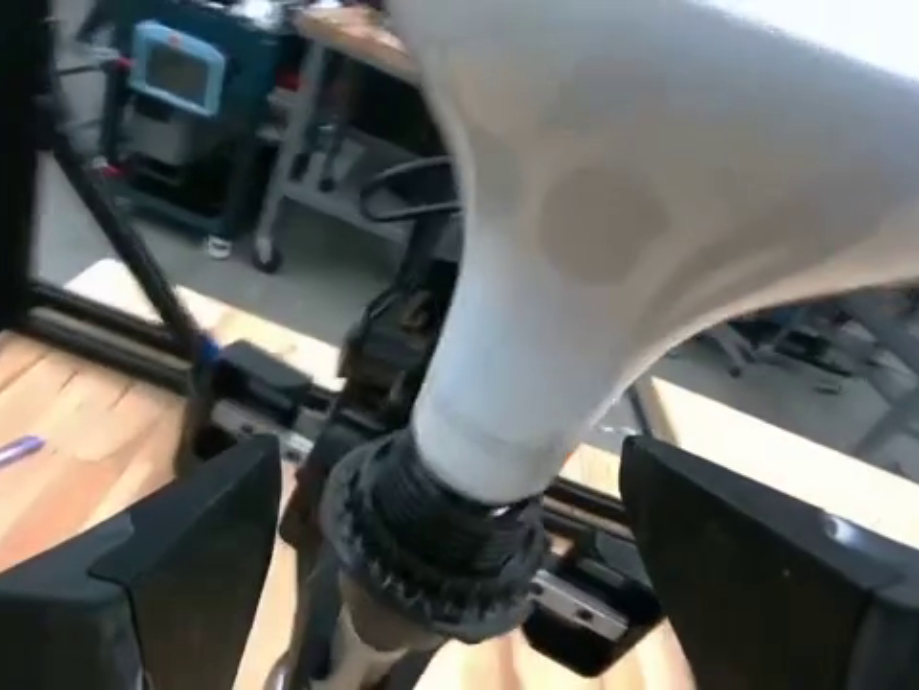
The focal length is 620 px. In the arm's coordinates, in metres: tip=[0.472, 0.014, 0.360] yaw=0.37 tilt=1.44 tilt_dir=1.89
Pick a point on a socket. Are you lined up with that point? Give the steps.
Socket: pixel (418, 547)
Where the gripper would land if lowered vertically: (453, 453)
Offset right in the picture ≈ 0.005 m (measured parallel to the ground, though from here the point appears left of the landing spot)
Offset up in the picture ≈ 0.009 m (measured parallel to the ground, though from here the point appears below the landing spot)
Picture right, in the arm's axes = (cos(yaw), sin(yaw)) = (cos(0.37), sin(0.37)) = (0.932, 0.362)
Picture up, in the arm's axes = (-sin(yaw), cos(yaw)) = (-0.362, 0.932)
Move = offset right · picture right + offset up · picture up = 0.005 · (0.932, 0.362) + 0.009 · (-0.362, 0.932) = (0.001, 0.010) m
New position = tip + move = (0.472, 0.014) + (0.001, 0.010) = (0.473, 0.024) m
Length of the move = √(0.001² + 0.010²) = 0.010 m
Lined up (within 0.02 m)? 0.010 < 0.02, so yes
